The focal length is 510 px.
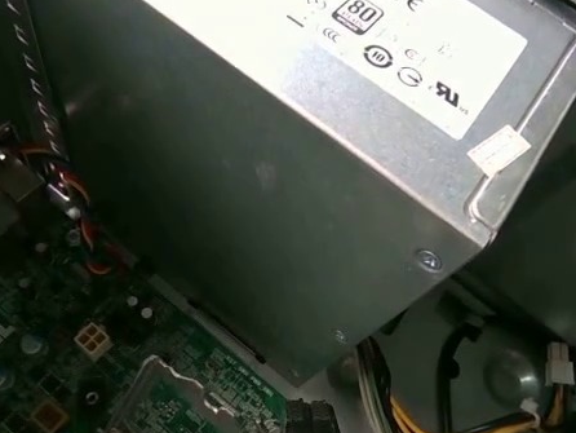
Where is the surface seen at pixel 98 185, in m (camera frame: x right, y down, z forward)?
(-0.078, -0.013, 0.208)

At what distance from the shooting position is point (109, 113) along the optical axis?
6.18 inches

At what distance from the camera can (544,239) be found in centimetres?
21.5

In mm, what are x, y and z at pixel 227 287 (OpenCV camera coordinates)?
(-23, 27, 195)

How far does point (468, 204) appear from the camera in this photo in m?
0.10

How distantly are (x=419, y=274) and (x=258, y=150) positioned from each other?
0.152 ft

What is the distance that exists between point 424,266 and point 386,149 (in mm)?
28

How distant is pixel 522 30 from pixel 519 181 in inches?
1.90

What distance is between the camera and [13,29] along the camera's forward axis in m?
0.15

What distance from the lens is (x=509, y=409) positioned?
0.804 feet

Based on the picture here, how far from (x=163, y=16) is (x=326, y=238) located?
0.208ft

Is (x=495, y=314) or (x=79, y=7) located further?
(x=495, y=314)

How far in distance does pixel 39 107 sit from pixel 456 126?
14.9 centimetres

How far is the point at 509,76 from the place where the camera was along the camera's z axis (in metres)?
0.12

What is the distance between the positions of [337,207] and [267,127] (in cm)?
2.4

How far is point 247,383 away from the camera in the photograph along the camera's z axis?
0.21 m

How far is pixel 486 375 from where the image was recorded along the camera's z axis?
250mm

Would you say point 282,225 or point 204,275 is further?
point 204,275

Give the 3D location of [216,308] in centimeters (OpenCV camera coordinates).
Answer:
(-3.1, 4.0, 22.1)

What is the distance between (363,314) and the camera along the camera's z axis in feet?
0.47

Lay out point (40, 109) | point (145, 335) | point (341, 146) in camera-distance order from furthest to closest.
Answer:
point (145, 335), point (40, 109), point (341, 146)

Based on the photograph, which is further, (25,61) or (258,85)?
(25,61)

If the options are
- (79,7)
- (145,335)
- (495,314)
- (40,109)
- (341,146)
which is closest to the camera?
(341,146)
